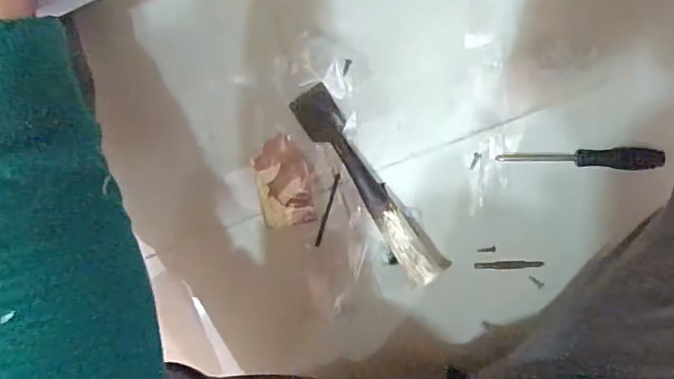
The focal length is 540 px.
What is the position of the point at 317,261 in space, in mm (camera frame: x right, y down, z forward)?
(-18, 70, 523)

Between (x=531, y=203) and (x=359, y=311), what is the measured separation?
0.192 meters

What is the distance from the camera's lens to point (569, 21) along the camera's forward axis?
1.495 ft

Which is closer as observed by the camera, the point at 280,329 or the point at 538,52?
the point at 538,52

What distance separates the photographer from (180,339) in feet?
1.860

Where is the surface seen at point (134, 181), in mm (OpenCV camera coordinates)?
(-196, -8, 536)

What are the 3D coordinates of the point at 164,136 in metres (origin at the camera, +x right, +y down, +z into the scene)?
(-0.171, -0.053, 0.545)

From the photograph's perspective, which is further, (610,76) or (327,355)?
(327,355)

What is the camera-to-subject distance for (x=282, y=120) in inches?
20.11

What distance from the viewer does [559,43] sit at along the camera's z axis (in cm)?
46.2

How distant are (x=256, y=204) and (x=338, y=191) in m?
0.080

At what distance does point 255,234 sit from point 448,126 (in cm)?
21.2

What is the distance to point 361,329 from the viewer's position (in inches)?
20.62

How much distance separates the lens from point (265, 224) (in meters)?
0.525

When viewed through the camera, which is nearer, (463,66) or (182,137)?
(463,66)

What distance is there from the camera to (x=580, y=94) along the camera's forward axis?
467mm

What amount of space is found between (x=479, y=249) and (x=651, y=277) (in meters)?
0.179

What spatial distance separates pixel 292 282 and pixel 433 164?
17.7cm

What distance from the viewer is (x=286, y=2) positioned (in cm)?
48.7

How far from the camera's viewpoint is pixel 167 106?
21.23 inches

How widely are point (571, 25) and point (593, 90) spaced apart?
6.0 cm
